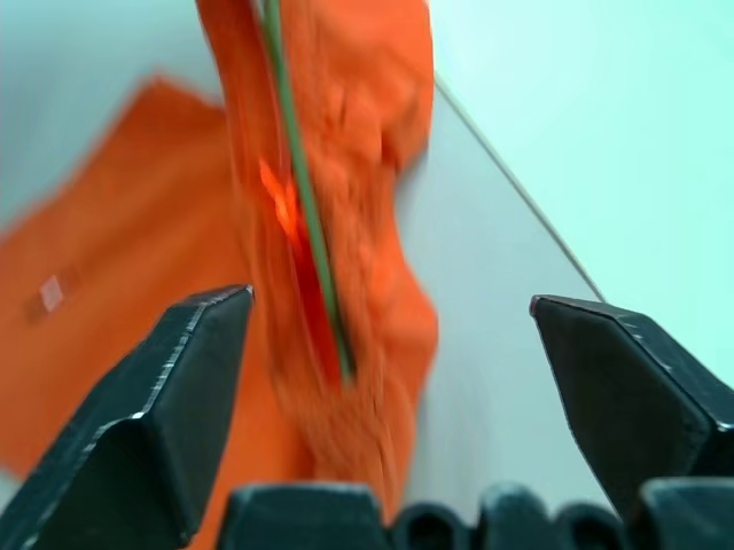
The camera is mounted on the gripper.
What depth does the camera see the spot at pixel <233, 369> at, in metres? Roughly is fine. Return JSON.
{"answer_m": 0.09}
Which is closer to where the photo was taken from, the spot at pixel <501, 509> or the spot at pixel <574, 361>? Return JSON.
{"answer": "spot at pixel <501, 509>"}
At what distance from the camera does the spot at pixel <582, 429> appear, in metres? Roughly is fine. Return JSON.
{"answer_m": 0.08}
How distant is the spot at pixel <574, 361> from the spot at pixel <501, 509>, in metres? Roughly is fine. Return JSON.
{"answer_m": 0.04}
